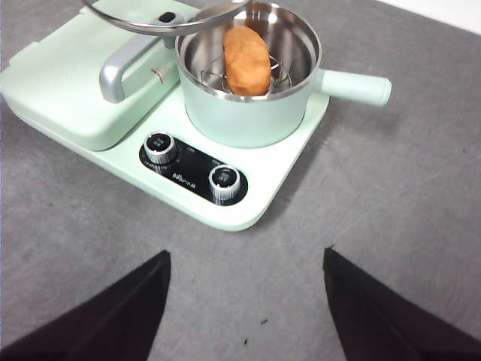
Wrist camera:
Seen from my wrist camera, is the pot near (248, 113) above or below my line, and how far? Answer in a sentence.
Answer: Measured in the wrist cam image, the pot near (248, 113)'s vertical distance from the end effector's aim line is 1.0 cm up.
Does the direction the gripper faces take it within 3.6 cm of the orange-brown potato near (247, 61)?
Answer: No.
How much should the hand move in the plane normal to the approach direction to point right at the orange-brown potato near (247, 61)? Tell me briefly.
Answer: You'd move 0.1 cm right and 5.9 cm up.
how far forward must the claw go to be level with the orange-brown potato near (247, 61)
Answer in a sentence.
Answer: In the pointing direction, the distance still to close between the jaws and the orange-brown potato near (247, 61) is 27.3 cm.
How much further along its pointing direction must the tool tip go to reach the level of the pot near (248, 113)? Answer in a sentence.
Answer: Measured along the approach axis, the fingertips are short of the pot near (248, 113) by 24.2 cm.
